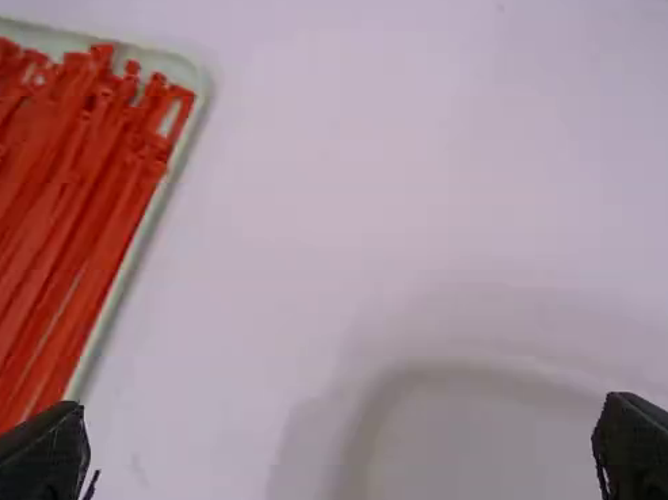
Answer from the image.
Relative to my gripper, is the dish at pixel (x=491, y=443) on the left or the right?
Right.
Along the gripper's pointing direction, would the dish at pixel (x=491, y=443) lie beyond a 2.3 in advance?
Yes.
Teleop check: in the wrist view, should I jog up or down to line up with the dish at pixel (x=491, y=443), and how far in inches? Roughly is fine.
6 in down.
